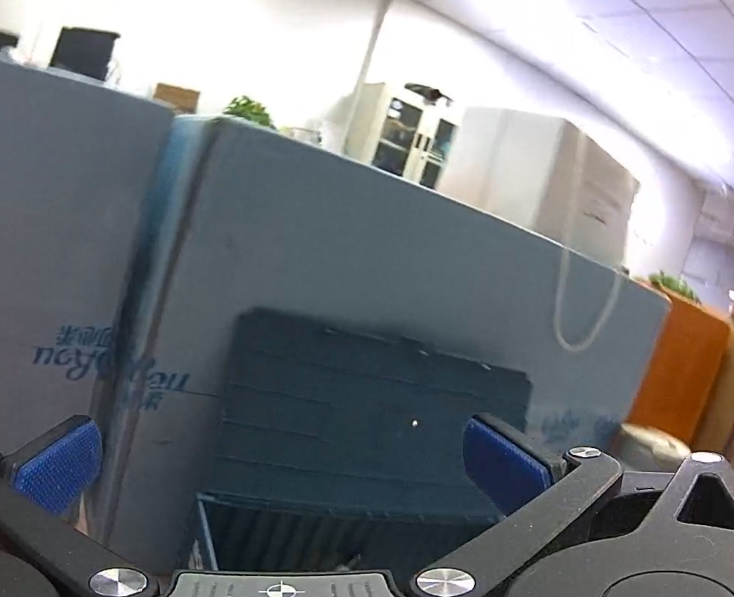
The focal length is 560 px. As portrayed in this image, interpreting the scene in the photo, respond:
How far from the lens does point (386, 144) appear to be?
377.3 cm

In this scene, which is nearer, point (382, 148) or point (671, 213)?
point (382, 148)

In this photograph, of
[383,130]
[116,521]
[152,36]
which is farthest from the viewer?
[383,130]

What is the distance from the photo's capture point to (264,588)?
0.199 feet

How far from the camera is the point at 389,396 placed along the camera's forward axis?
0.317 metres

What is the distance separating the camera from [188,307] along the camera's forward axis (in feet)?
0.867

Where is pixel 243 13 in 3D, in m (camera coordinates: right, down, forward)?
(-0.804, -1.972, 3.444)

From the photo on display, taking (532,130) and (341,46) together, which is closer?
(532,130)

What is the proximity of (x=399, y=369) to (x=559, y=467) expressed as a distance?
21.5 centimetres

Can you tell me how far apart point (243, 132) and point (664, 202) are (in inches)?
246.35

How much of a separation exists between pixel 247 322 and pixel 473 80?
4426 mm

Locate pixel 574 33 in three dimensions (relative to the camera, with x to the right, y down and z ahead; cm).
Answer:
(153.5, -184.2, 347.0)

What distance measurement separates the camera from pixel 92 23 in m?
3.043

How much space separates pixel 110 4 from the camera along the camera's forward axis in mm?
3061

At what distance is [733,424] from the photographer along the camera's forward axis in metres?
0.593

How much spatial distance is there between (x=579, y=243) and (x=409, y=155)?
355.3 cm

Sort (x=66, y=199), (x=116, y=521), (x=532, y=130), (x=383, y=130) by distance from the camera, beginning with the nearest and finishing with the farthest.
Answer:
(x=66, y=199)
(x=116, y=521)
(x=532, y=130)
(x=383, y=130)

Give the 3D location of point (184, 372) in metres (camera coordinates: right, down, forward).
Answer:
(-0.092, 0.039, 0.273)

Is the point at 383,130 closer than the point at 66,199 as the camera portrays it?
No

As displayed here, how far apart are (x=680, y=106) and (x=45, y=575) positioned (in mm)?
4928

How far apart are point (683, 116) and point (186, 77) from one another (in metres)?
4.006

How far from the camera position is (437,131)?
3903 mm

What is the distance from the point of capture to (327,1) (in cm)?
365.7
